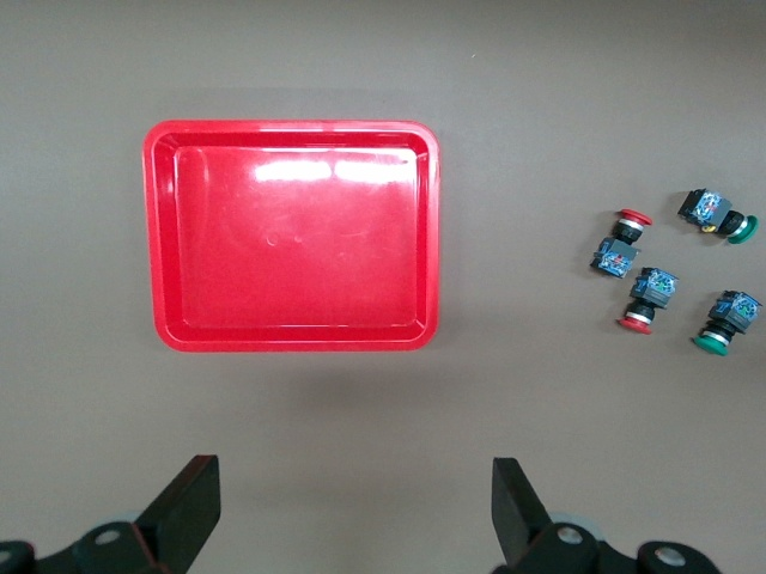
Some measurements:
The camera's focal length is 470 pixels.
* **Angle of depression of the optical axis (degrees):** 82
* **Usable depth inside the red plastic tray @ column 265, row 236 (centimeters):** 2.9
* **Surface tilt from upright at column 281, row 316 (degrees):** 90
